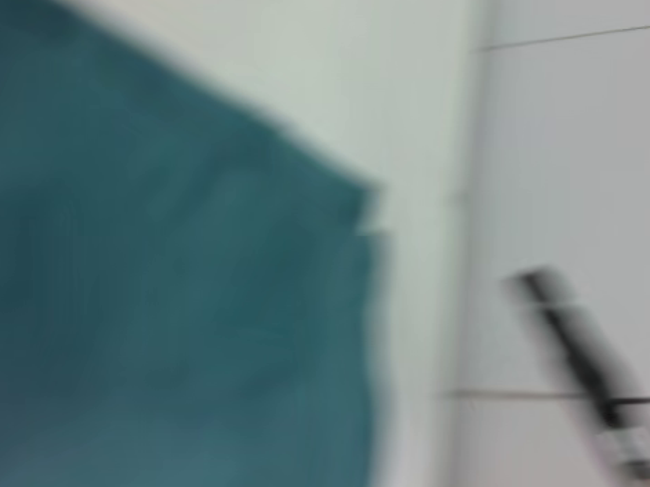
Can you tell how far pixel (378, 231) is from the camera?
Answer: 0.660 metres
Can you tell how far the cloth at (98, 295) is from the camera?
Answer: 0.340 metres
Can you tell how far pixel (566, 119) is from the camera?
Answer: 0.930 metres
